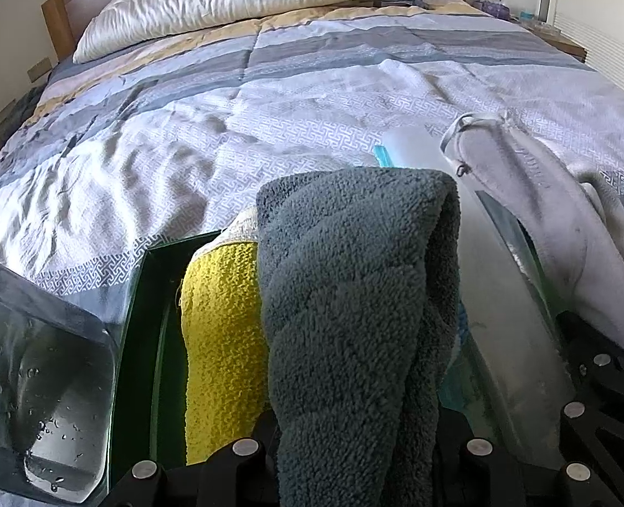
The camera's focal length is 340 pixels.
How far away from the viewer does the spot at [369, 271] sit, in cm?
It's roughly 7.6 cm from the lens.

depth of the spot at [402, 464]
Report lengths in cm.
Roughly 6.2 cm.

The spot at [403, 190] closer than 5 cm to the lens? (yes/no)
no

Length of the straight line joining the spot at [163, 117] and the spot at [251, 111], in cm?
Roughly 14.7 cm.

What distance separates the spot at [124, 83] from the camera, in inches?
Looks like 26.8 in.

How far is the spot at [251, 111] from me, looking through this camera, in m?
Somewhere near 0.363 m.

